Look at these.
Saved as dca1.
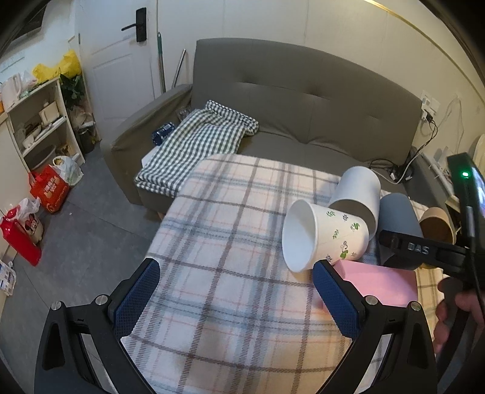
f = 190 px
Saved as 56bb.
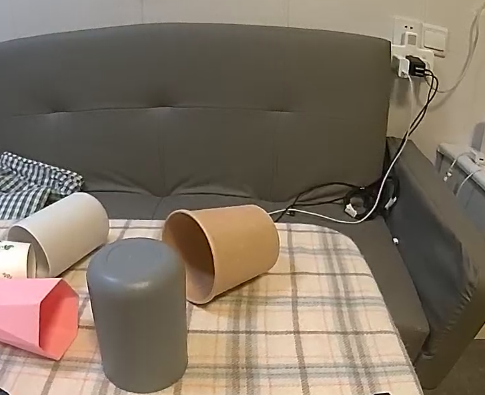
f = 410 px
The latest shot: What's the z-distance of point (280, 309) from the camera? 38.3 cm
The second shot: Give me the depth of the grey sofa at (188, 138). 104.5 cm
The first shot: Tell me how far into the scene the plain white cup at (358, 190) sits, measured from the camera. 18.2 cm
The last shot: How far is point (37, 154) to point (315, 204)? 77.1 cm
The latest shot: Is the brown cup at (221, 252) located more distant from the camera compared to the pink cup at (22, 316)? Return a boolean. true
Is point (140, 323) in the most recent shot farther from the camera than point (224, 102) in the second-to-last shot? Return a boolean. false
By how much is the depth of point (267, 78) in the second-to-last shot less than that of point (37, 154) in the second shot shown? 39.2 cm
